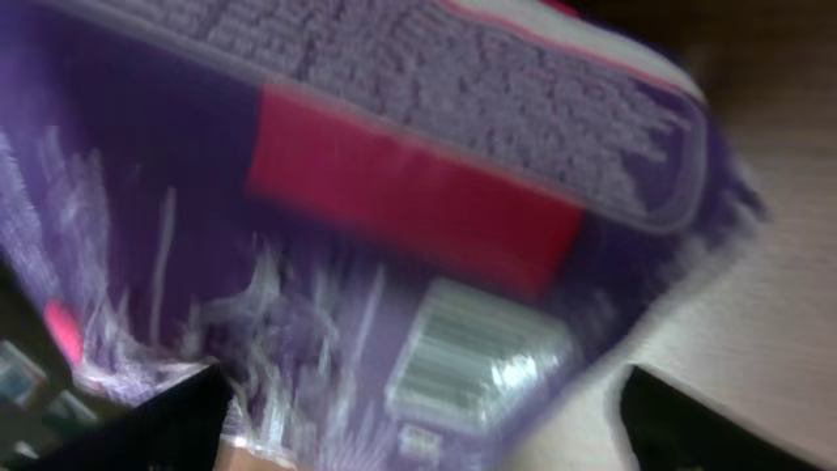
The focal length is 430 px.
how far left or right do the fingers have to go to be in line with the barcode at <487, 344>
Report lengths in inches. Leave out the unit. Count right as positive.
+0.5
